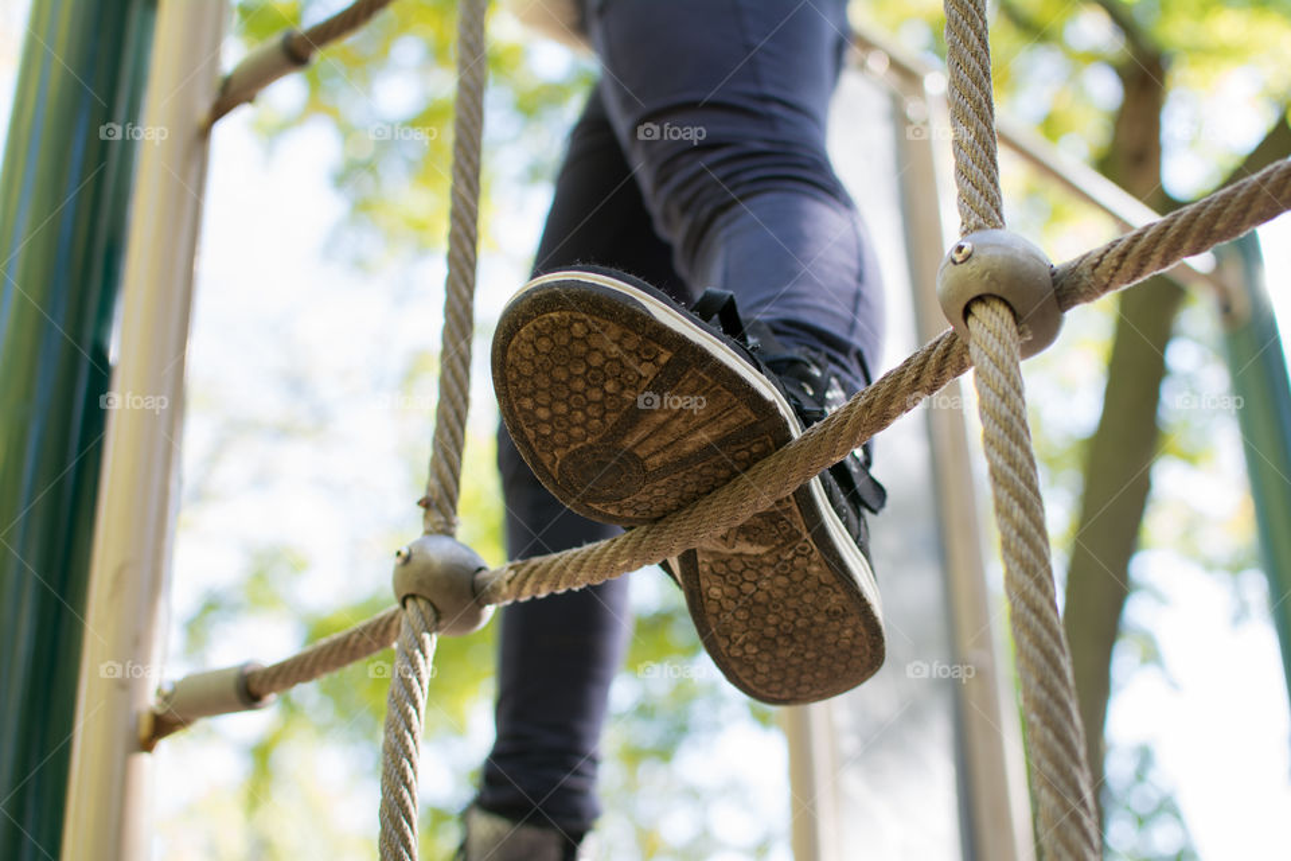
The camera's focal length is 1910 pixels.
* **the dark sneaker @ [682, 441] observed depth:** 93.1 cm
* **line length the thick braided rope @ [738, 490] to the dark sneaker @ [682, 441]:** 3.7 cm
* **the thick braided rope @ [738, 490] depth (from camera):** 93.8 cm
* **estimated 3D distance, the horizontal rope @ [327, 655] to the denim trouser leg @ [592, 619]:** 24.3 cm
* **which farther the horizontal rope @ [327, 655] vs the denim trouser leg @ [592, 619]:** the denim trouser leg
